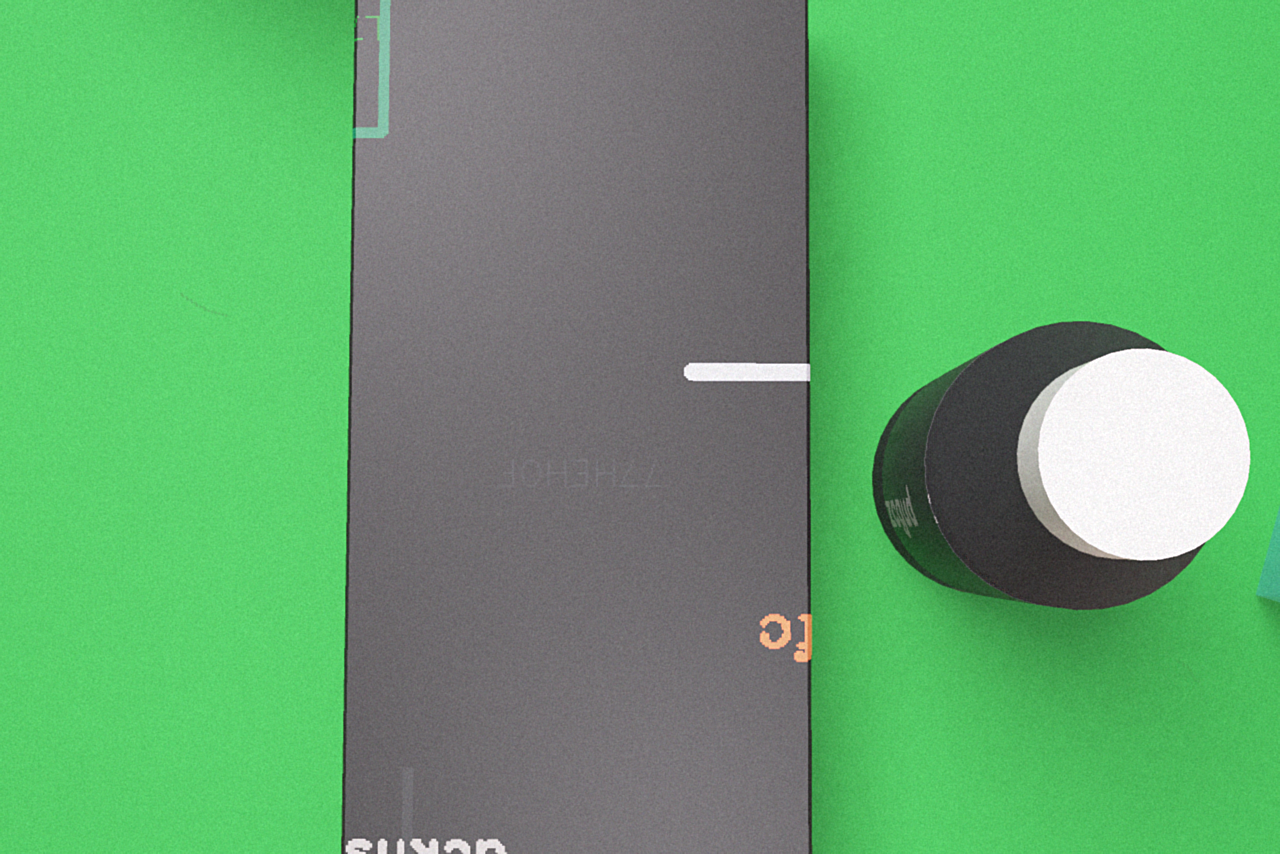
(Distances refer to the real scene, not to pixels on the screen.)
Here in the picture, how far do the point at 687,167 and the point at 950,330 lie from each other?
0.236 feet

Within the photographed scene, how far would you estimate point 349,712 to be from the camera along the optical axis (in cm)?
29.3

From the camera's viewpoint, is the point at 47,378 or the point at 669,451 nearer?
the point at 669,451

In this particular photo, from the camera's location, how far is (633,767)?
292 millimetres

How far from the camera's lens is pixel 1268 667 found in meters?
0.330

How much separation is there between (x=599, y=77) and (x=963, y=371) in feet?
0.295

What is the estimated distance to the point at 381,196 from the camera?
300 mm

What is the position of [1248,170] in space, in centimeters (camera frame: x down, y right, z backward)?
(-5.4, 12.8, -33.7)

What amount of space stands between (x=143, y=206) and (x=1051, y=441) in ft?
0.665

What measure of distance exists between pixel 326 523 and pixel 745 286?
0.336ft

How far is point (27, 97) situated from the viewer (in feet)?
1.111

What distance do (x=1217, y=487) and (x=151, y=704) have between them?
216 millimetres

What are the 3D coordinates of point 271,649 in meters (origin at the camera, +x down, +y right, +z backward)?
(0.046, -0.076, -0.331)

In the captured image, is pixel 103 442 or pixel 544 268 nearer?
pixel 544 268

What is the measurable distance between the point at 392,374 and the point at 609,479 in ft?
0.147

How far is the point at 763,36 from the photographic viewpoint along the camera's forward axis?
30.2 cm

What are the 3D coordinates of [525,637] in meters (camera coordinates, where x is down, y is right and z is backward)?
(0.039, -0.021, -0.294)

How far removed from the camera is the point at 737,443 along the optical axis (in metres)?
0.296

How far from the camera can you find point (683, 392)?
297 millimetres

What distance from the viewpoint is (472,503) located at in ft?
0.970
